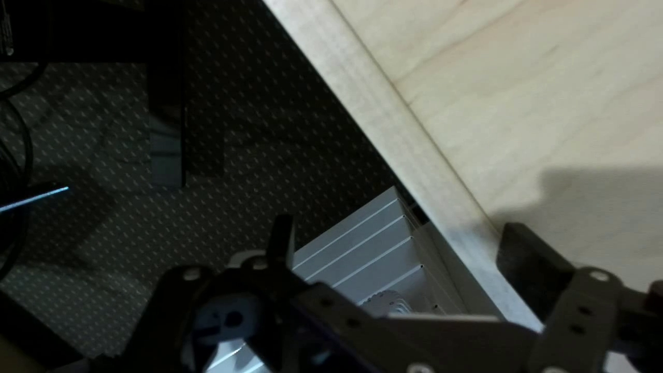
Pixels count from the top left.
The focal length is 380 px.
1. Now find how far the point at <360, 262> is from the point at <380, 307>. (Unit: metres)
0.217 m
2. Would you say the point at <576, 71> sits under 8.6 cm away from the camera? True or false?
false
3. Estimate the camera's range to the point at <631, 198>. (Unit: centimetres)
16.2 cm
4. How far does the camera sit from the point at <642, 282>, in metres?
0.172 m
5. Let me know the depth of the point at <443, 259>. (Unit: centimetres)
65.3 cm
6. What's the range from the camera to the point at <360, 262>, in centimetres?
56.1 cm
